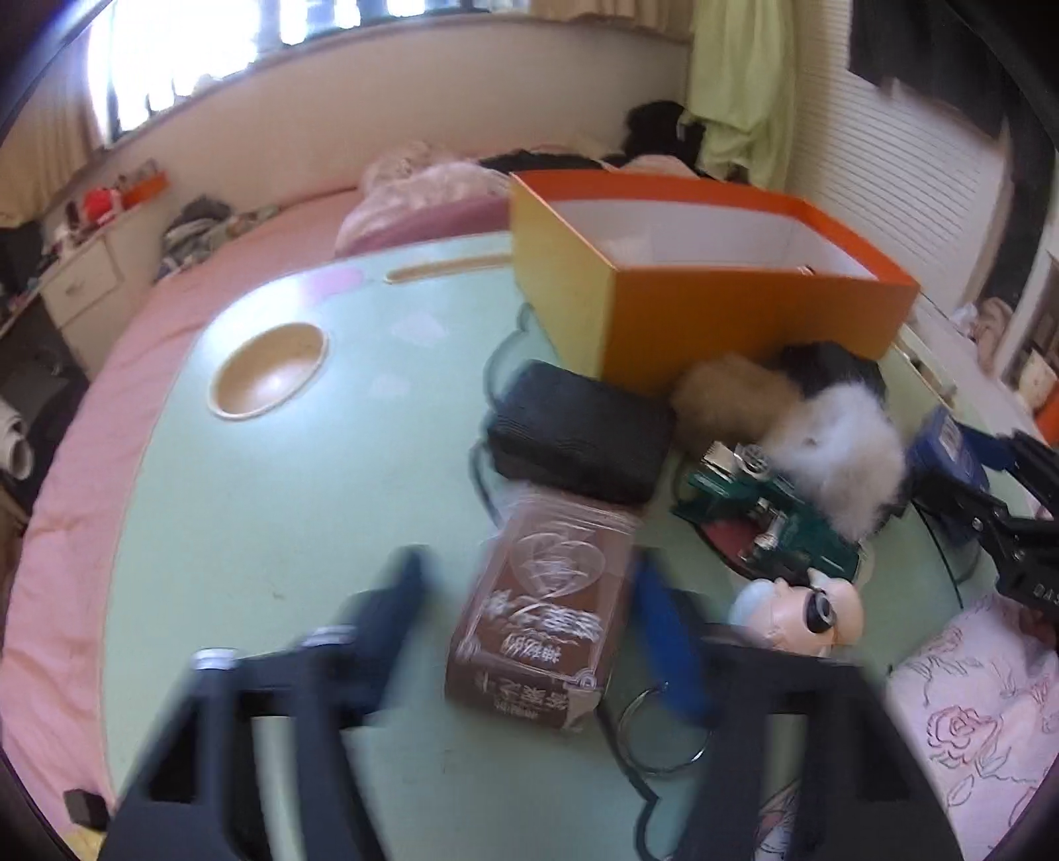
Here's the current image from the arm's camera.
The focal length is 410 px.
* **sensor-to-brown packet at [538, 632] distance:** 9.1 centimeters
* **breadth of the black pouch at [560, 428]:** 5.3 centimeters
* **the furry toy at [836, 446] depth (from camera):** 9.1 centimeters
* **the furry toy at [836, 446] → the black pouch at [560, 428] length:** 8.2 centimeters
